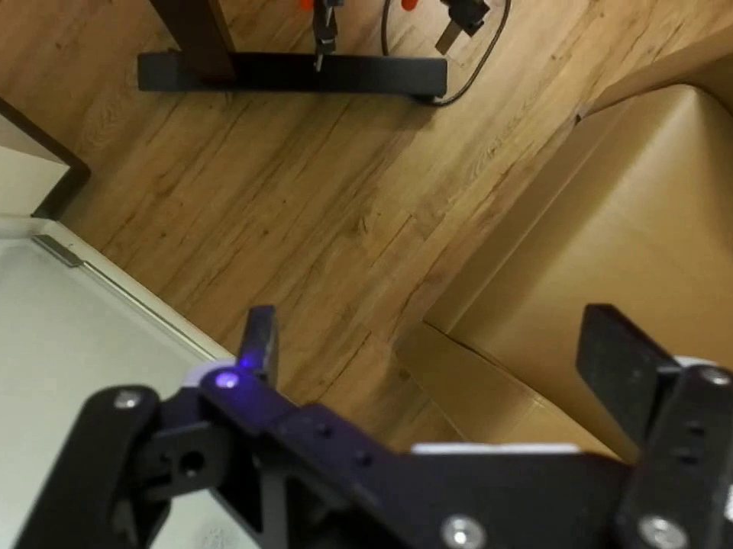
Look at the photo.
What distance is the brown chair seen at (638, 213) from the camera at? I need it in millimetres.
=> Roughly 924 millimetres from the viewpoint.
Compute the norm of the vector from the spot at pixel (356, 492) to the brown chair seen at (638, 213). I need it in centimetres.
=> Straight line: 95.8 centimetres.
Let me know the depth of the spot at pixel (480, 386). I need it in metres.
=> 0.811 metres.
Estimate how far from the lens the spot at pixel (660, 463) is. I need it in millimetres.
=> Its depth is about 89 millimetres.
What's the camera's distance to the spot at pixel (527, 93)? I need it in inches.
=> Looks like 55.7 inches.
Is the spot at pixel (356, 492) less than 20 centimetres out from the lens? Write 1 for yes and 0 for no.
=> 1
